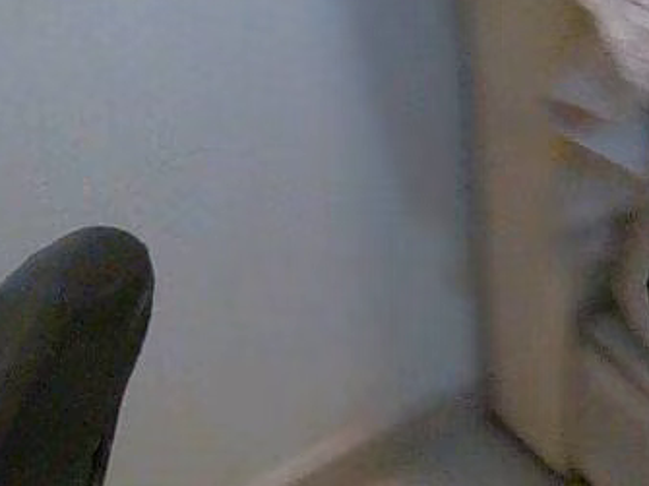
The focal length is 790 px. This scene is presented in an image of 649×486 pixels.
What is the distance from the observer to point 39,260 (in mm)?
93

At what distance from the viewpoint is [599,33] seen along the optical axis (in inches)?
19.81

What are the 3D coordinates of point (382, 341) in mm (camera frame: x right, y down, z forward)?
(64, 108, 870)

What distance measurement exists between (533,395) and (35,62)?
2.063 feet

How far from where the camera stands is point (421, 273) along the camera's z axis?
852 mm

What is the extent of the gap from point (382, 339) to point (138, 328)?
2.564 ft

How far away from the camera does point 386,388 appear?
903mm

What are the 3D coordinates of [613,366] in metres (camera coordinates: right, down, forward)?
(0.279, 0.120, 0.760)

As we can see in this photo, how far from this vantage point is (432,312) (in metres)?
0.885

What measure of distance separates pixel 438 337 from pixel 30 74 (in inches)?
21.15

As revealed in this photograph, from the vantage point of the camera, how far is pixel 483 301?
0.901 meters

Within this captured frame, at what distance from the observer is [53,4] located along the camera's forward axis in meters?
0.553

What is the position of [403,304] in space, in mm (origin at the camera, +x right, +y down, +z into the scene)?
(87, 67, 860)

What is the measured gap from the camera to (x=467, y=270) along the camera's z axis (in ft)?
2.894

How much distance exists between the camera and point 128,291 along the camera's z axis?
3.63 inches
